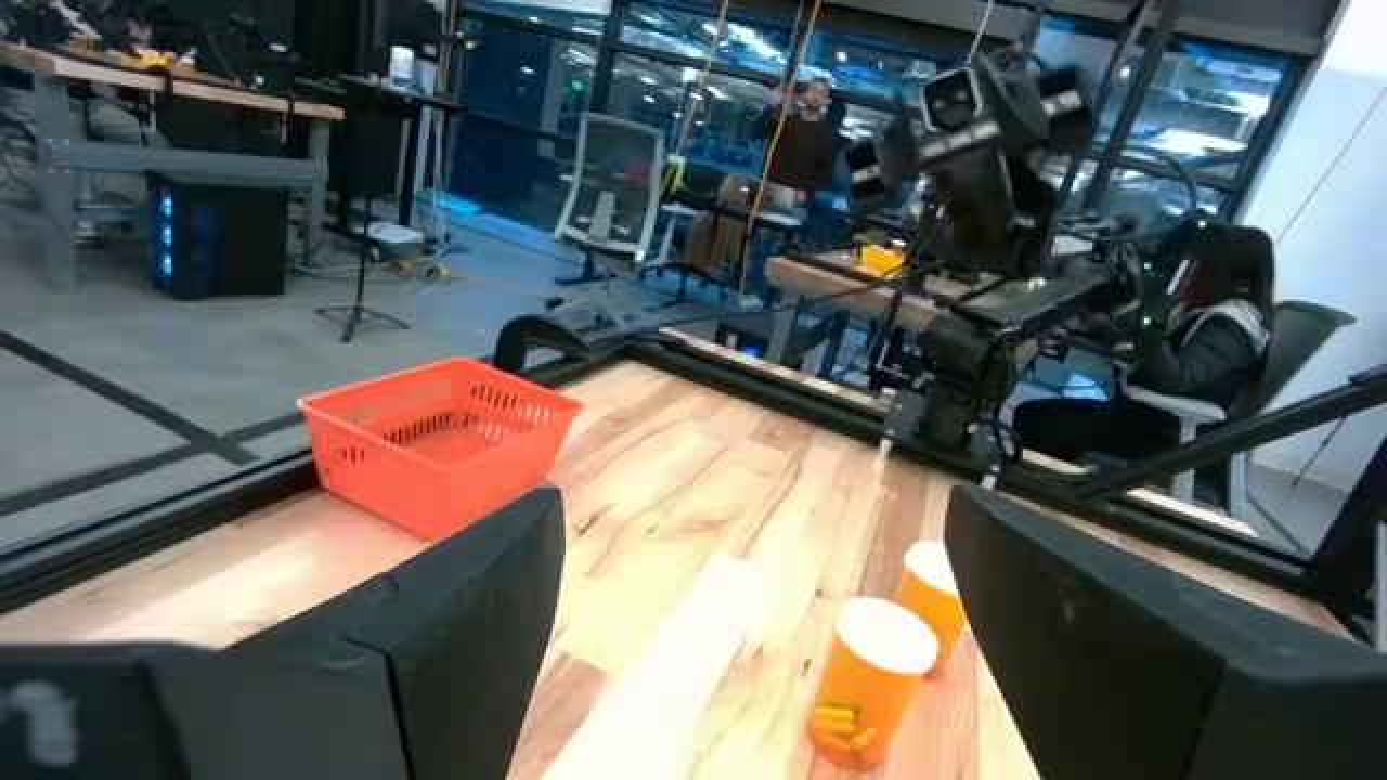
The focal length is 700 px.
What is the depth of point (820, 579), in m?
0.470
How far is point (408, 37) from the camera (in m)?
3.294
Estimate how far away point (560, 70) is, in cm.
383.9
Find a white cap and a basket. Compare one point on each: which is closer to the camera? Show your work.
White cap: pixel (883, 631), depth ≈ 31.4 cm
Basket: pixel (436, 436), depth ≈ 50.2 cm
Depths: 31.4 < 50.2
Answer: white cap
